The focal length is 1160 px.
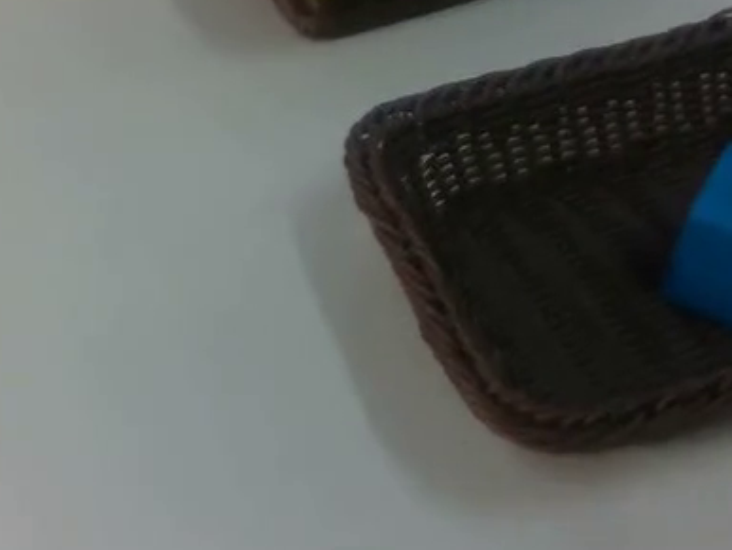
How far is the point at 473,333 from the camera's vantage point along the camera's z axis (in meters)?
0.444

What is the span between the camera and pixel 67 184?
578 mm

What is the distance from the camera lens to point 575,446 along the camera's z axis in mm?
414

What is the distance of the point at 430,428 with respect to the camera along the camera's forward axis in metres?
0.481

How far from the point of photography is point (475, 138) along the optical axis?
1.757ft

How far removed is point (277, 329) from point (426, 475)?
99mm

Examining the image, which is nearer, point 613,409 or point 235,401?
point 613,409

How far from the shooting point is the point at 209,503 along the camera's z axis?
0.455 m

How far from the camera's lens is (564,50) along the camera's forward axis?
0.648 meters

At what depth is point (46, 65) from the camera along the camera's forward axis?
642 millimetres

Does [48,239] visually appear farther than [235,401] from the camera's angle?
Yes

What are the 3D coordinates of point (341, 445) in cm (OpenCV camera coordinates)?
(-1.0, 7.0, 47.4)

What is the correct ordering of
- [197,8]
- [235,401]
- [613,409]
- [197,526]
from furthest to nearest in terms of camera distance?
[197,8], [235,401], [197,526], [613,409]

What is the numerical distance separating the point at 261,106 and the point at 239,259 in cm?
11.1

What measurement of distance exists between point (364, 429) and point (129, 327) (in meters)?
0.119

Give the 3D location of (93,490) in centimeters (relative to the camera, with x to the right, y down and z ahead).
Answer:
(-11.0, 8.7, 45.9)

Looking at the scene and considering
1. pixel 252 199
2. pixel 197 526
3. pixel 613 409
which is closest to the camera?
pixel 613 409

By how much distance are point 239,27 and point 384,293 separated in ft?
0.713

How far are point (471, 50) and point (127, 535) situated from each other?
1.112 feet

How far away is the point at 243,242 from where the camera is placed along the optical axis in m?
0.551

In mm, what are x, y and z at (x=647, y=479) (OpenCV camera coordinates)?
(111, 81, 466)

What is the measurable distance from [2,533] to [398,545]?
0.508 feet

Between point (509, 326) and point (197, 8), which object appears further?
point (197, 8)
